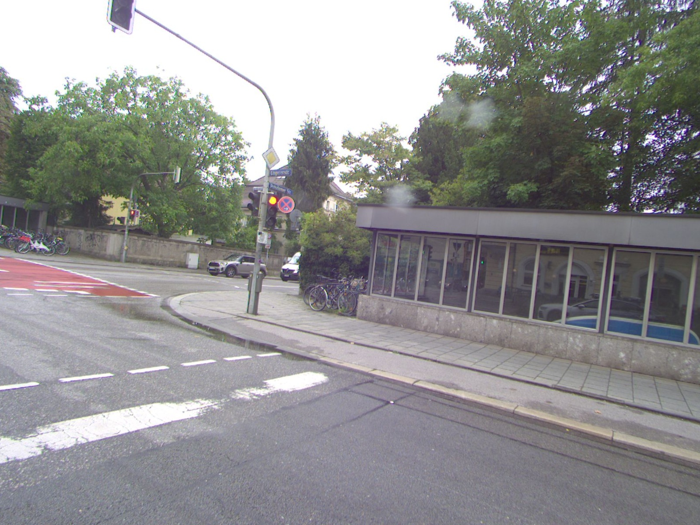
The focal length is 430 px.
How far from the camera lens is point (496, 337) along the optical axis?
9853 millimetres

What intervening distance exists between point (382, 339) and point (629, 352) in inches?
196

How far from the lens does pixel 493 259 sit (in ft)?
45.8

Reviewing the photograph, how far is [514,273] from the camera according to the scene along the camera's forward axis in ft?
44.4

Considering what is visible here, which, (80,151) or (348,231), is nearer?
(348,231)

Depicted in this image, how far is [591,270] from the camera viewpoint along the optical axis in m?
12.4

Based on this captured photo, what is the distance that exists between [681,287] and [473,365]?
7.56 m

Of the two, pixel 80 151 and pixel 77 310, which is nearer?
pixel 77 310

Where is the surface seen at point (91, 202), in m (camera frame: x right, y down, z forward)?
(-17.82, -3.94, 30.77)

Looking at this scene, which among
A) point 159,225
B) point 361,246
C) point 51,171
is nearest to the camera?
point 361,246

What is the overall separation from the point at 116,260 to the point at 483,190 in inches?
955

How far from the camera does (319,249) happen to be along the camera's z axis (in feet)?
59.2

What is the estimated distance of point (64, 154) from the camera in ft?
80.5

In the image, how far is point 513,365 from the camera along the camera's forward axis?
7.93m

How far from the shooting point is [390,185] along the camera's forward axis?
2186 cm

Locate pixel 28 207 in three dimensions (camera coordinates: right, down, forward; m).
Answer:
(-20.98, -3.41, 29.30)

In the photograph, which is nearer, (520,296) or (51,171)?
(520,296)

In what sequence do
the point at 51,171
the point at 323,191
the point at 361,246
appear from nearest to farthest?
the point at 361,246, the point at 51,171, the point at 323,191

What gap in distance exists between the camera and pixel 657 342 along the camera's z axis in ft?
26.9

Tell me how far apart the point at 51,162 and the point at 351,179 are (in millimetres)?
18452

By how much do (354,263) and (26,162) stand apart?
98.7 ft

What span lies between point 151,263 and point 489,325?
1024 inches

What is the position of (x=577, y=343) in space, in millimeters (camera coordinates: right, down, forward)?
(4834, 1649, 8928)
